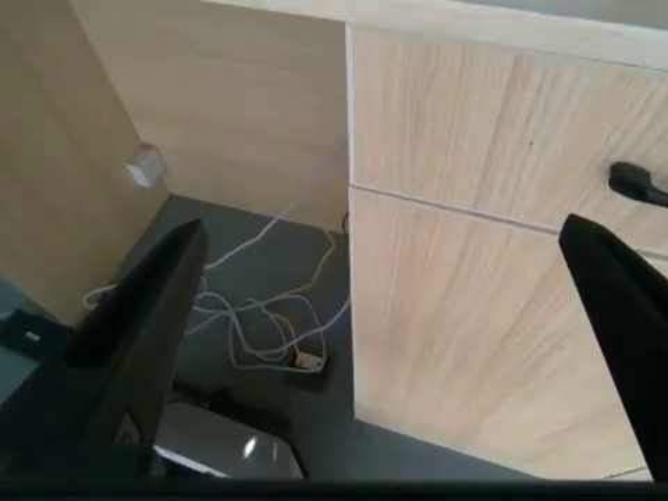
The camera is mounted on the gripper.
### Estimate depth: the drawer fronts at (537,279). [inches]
Its depth is about 12.6 inches.

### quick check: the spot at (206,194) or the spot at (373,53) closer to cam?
That would be the spot at (373,53).

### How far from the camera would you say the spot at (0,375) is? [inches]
Roughly 49.8 inches.

